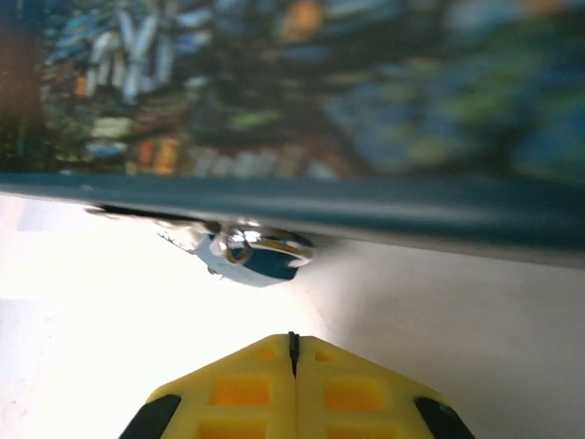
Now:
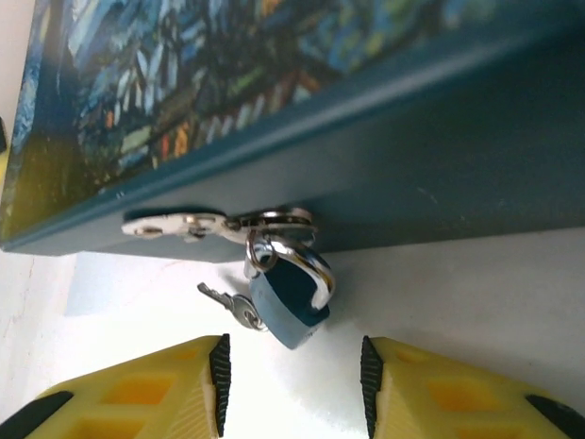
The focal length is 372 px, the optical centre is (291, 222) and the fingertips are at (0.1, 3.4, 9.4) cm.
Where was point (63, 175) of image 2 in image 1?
[20, 129]
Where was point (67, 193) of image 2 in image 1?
[23, 153]
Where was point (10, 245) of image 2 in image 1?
out of view
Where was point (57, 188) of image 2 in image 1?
[11, 141]
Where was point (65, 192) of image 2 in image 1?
[21, 151]
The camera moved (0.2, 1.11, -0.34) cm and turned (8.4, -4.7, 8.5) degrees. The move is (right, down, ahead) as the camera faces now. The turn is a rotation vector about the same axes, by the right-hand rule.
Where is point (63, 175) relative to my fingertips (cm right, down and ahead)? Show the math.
Match in image 1: (20, 129)
Lens distortion: small
With the camera's turn undone = (20, 129) rotated by (-8.4, 4.7, -8.5) degrees = (62, 224)
Shift in y = 224 − 175 = 49 px
Pixels from centre = 224 − 222 = 2 px
Depth = (focal length × move down − pixels from centre × move ahead) ÷ shift = (372 × 1.11 − 2 × (-0.34)) ÷ 49 = (412.92 − (-0.68)) ÷ 49 = 413.6 ÷ 49 = 8.4 cm
Right of the camera = (x − centre x) × depth ÷ focal length = (63 − 291) × 8.4 ÷ 372 = -5.1 cm
Down from the camera = (y − centre y) × depth ÷ focal length = (175 − 222) × 8.4 ÷ 372 = -1.1 cm
From the fingertips = (right, down, depth) − fingertips = (-5.1, -1.1, 8.4) − (0.1, 3.4, 9.4) = (-5.2, -4.5, -1.0) cm
Between the fingers? no
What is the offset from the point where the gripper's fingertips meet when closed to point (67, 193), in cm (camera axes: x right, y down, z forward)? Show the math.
Match in image 1: (23, 153)
Lens distortion: small
With the camera's turn undone = (23, 153) rotated by (-8.4, 4.7, -8.5) degrees = (66, 246)
Shift in y = 246 − 193 = 53 px
Pixels from centre = 246 − 222 = 24 px
Depth = (focal length × move down − pixels from centre × move ahead) ÷ shift = (372 × 1.11 − 24 × (-0.34)) ÷ 53 = (412.92 − (-8.16)) ÷ 53 = 421.08 ÷ 53 = 7.9 cm
Right of the camera = (x − centre x) × depth ÷ focal length = (67 − 291) × 7.9 ÷ 372 = -4.8 cm
Down from the camera = (y − centre y) × depth ÷ focal length = (193 − 222) × 7.9 ÷ 372 = -0.6 cm
From the fingertips = (right, down, depth) − fingertips = (-4.8, -0.6, 7.9) − (0.1, 3.4, 9.4) = (-4.9, -4.0, -1.5) cm
Between the fingers? no
